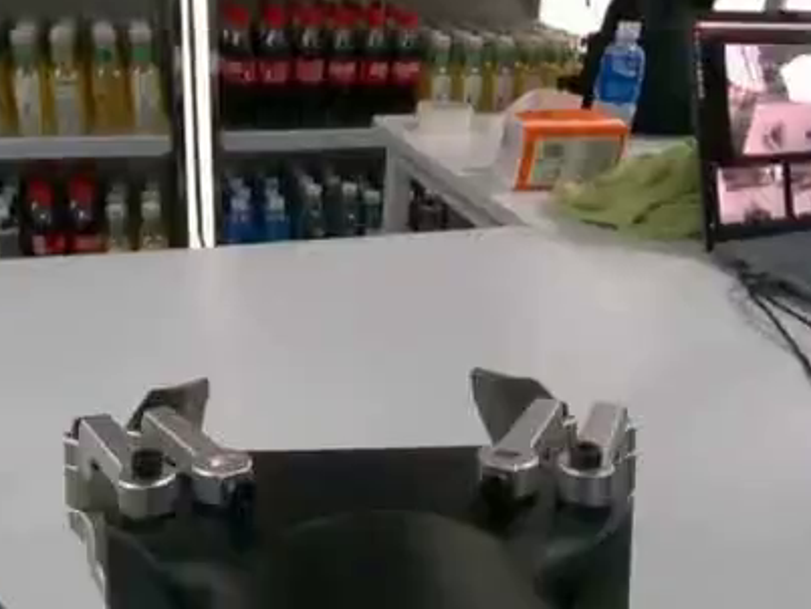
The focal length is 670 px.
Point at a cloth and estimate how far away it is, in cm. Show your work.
Location: (640, 198)
Edges: (621, 162), (643, 236)
Size in the image = sqrt((643 - 621)^2 + (236 - 162)^2) = 77 px
Physical size: about 9.1 cm
Distance = focal length * physical size / size in the image = 670 * 9.1 / 77 = 79.2 cm
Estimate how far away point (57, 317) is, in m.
0.51
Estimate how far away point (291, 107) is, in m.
1.41
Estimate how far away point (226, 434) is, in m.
0.40
